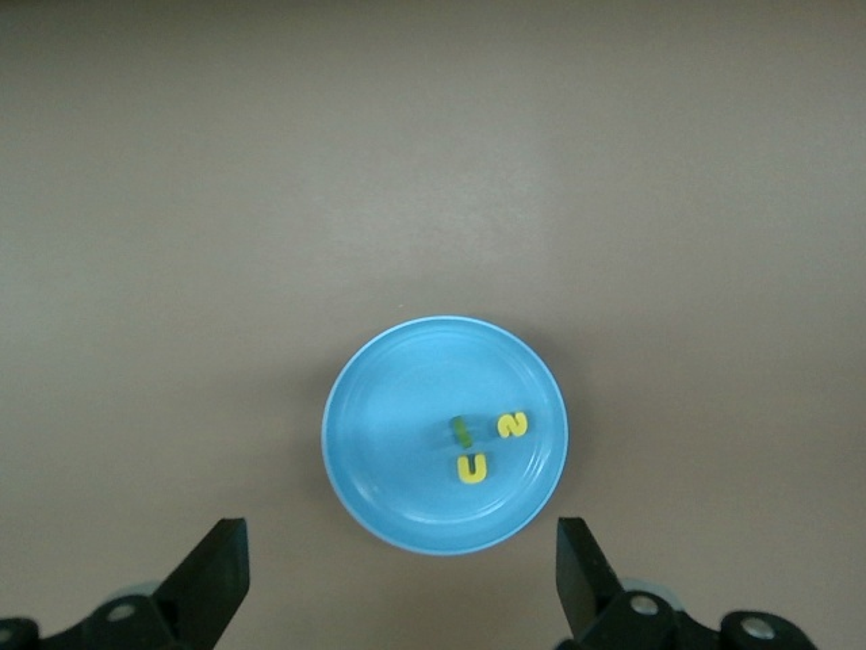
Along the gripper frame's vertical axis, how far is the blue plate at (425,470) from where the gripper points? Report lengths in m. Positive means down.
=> 0.079
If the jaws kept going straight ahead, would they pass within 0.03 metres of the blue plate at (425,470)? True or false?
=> False
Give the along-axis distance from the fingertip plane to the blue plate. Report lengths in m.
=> 0.270
